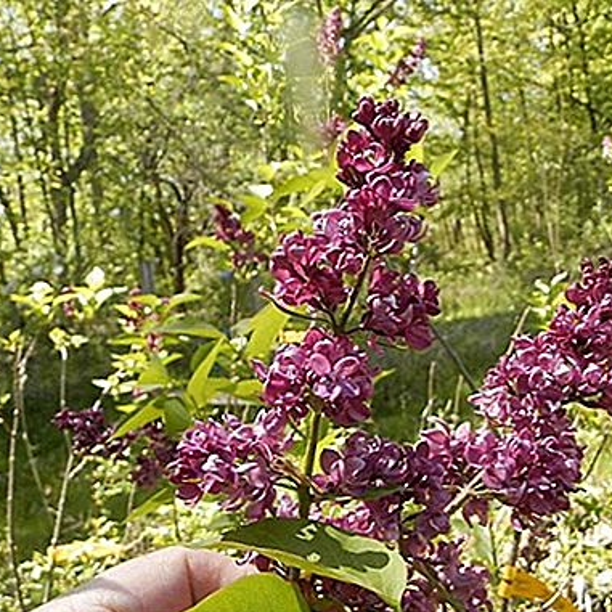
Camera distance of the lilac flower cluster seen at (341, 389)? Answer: It's about 42.4 centimetres away.
